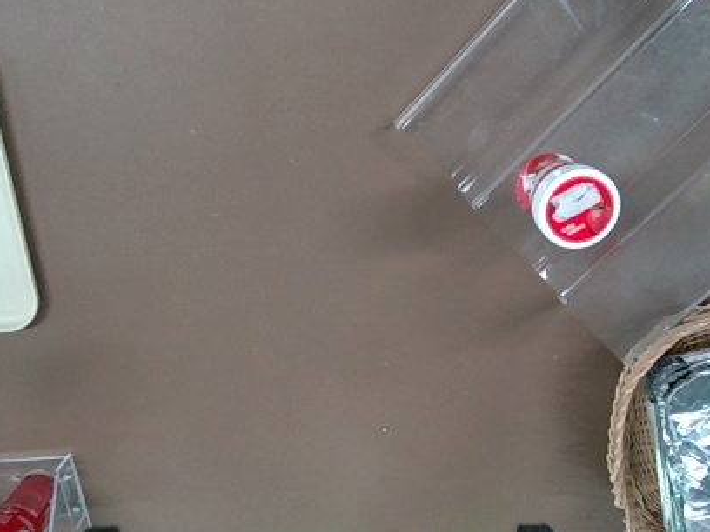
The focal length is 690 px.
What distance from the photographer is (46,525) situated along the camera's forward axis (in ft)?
2.12

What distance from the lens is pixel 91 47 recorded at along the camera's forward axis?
575 millimetres

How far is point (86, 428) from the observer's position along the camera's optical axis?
684mm

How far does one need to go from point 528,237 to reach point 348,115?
191 millimetres

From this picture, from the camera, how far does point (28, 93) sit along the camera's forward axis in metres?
0.58

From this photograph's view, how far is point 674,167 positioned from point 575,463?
0.31m

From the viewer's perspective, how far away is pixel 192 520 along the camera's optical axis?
716 millimetres

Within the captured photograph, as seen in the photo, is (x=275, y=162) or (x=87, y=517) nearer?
(x=275, y=162)

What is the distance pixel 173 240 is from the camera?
623 mm

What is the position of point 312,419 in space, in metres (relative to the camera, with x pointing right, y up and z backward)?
(-0.042, -0.153, -0.679)

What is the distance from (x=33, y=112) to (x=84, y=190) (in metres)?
0.07

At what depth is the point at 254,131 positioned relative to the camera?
1.950 feet

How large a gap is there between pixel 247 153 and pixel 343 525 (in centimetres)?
39.8

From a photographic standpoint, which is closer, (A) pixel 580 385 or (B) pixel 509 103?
(B) pixel 509 103

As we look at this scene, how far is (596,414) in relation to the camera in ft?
2.22

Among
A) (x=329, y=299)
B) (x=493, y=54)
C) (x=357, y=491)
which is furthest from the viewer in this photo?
(x=357, y=491)

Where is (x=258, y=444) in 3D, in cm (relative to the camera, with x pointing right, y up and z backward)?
(-9.7, -17.9, -68.7)

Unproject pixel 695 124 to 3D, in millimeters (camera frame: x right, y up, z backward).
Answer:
(289, 120, -589)

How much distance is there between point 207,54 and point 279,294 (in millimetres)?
215

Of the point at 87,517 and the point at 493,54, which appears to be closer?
the point at 493,54

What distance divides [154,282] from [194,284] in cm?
3.7

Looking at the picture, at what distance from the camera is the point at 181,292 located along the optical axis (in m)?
0.64

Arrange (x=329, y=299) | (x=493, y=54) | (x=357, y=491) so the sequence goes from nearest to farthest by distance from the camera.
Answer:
(x=493, y=54) → (x=329, y=299) → (x=357, y=491)
